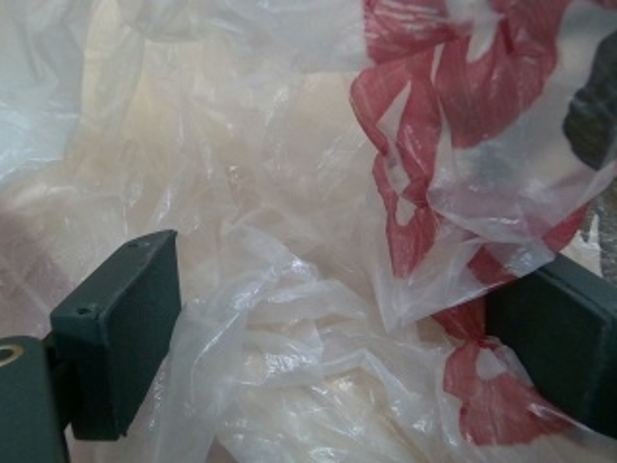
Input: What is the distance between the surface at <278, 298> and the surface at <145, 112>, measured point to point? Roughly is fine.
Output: 3in.
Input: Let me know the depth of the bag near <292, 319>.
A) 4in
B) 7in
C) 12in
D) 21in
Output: A
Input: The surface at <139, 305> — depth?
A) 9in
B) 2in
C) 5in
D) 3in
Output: D
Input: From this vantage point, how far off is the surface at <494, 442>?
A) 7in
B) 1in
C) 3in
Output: C
